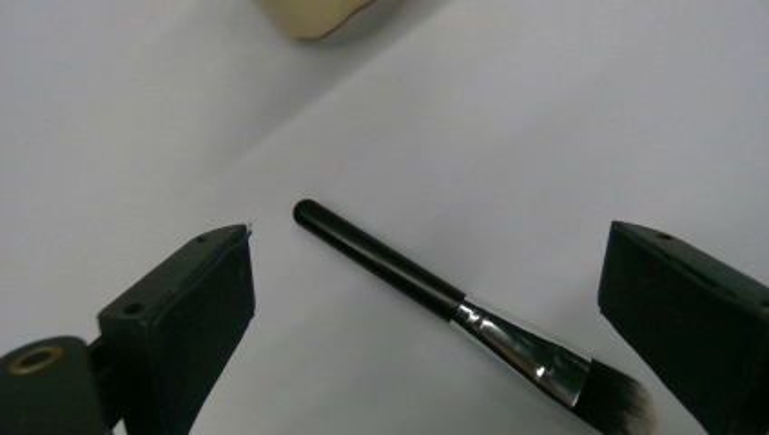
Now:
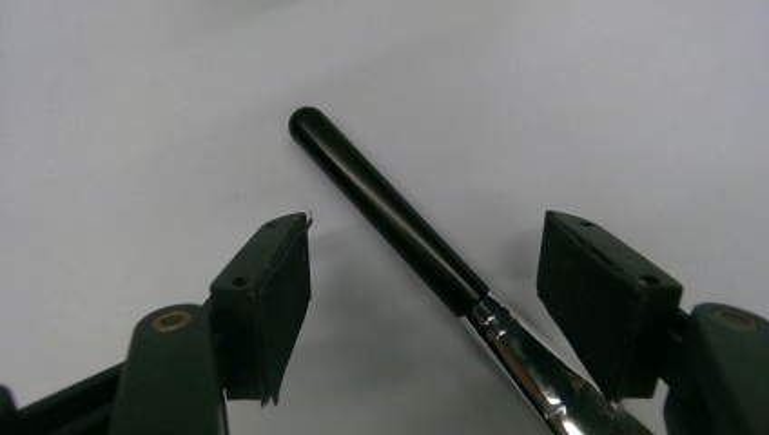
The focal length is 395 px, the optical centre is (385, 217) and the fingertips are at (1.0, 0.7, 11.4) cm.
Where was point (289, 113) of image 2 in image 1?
[292, 206]
